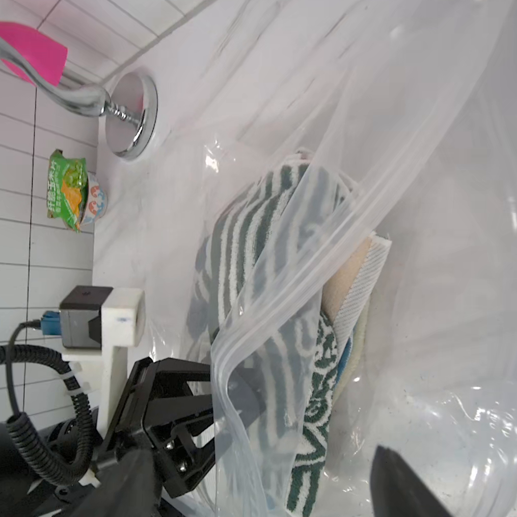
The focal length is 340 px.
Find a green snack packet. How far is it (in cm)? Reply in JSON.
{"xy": [66, 170], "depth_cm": 64.0}
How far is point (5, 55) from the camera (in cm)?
49.0
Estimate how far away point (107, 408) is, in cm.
23.1
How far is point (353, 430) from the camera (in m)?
0.356
